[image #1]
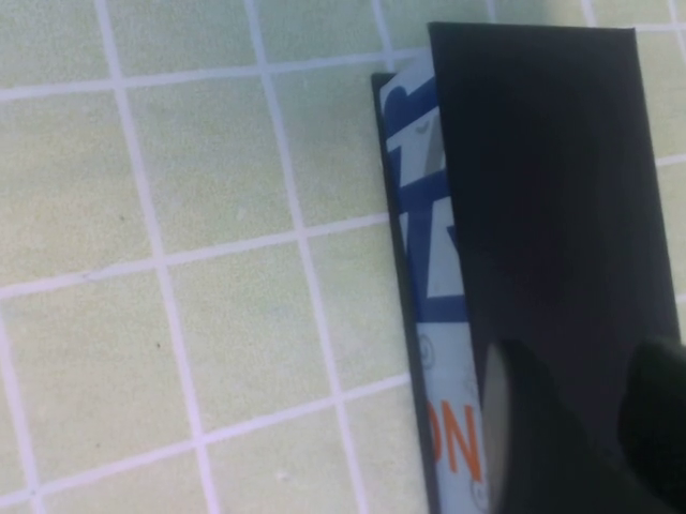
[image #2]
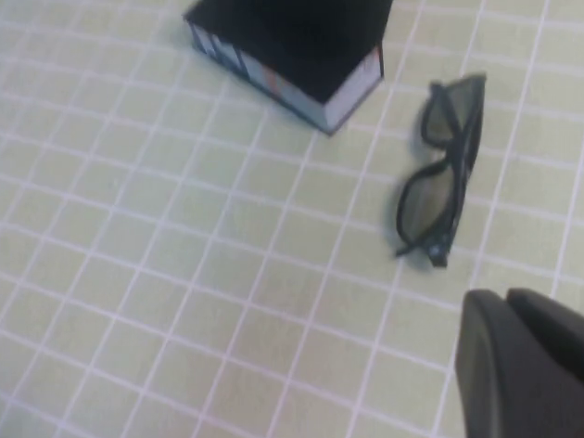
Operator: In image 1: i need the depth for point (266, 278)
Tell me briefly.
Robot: Somewhere near 18.2 centimeters.
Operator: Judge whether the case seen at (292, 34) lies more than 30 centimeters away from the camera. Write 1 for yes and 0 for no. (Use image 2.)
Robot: 1
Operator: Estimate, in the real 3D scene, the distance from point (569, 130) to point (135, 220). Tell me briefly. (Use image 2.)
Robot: roughly 33.4 centimeters
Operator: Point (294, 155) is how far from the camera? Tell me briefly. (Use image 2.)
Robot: Approximately 44.8 centimeters.
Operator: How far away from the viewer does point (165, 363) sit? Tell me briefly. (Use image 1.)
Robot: Roughly 17.1 centimeters.
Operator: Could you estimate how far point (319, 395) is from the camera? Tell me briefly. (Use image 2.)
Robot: 36.7 centimeters.
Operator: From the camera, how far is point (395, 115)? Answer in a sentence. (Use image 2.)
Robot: Its depth is about 44.1 centimeters.
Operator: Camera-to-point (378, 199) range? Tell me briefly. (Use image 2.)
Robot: Estimated at 41.5 centimeters.
